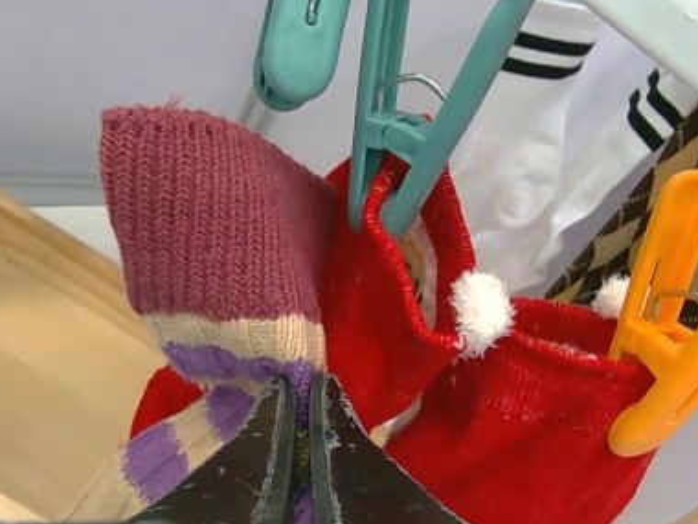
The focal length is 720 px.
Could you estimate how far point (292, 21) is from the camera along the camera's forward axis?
0.14 metres

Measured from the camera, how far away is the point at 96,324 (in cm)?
57.8

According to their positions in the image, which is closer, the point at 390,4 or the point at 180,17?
the point at 390,4

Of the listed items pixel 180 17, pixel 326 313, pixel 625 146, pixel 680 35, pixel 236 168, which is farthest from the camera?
pixel 180 17

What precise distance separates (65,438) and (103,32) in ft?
1.28

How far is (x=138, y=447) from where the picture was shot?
6.24 inches

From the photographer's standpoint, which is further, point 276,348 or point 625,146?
point 625,146

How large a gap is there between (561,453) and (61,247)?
1.646ft

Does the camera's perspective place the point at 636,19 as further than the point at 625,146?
No

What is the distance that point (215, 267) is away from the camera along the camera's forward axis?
0.14 metres

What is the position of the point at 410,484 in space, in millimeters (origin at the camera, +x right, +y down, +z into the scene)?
(8, 28, 91)

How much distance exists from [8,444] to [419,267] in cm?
41.4

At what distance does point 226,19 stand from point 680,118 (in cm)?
46.9

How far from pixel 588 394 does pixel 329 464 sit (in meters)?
0.07

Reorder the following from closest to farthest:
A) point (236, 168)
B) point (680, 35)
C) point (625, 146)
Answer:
1. point (680, 35)
2. point (236, 168)
3. point (625, 146)

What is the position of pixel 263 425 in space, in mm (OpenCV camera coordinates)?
(-14, 26, 112)

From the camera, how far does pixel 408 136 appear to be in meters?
0.15

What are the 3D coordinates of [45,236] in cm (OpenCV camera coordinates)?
(-24.4, -2.1, 56.9)

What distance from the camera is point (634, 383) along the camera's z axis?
147mm

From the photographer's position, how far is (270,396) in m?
0.13

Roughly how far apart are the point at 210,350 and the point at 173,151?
0.04 meters

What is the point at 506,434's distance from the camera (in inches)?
6.21

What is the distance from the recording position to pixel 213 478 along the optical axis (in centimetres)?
9.1
